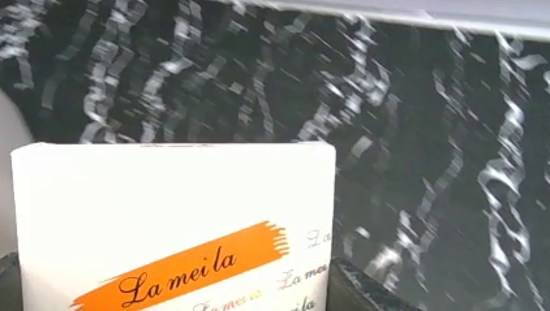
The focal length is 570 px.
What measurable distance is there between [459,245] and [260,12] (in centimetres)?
26.5

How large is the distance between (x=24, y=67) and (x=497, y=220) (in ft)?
1.401

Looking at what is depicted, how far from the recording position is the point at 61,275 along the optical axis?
124 mm

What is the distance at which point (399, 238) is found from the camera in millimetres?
433

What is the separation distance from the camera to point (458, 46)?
1.648ft

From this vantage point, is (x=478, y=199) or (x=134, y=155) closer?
(x=134, y=155)

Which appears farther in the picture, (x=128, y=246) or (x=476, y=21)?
(x=476, y=21)

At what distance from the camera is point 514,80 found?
48.6 cm

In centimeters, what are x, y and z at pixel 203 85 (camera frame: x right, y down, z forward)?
(-6.3, -6.1, 49.7)

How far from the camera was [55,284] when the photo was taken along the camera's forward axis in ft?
0.407

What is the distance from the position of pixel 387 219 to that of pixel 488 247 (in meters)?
0.074

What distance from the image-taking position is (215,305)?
131 millimetres

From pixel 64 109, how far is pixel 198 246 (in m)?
0.406

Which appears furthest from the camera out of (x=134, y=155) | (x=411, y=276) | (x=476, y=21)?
(x=476, y=21)

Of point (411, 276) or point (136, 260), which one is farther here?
point (411, 276)

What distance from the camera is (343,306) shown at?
122 mm

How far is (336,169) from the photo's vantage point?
0.458 metres

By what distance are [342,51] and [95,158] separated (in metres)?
0.402

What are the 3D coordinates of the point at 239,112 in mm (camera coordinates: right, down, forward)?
(-32, -36, 484)

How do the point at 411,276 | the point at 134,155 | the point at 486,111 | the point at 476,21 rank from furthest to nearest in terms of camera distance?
the point at 476,21, the point at 486,111, the point at 411,276, the point at 134,155

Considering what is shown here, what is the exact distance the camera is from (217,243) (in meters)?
0.130

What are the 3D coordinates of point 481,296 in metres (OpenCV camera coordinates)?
(0.146, 0.101, 0.414)

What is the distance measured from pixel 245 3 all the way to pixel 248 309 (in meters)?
0.437
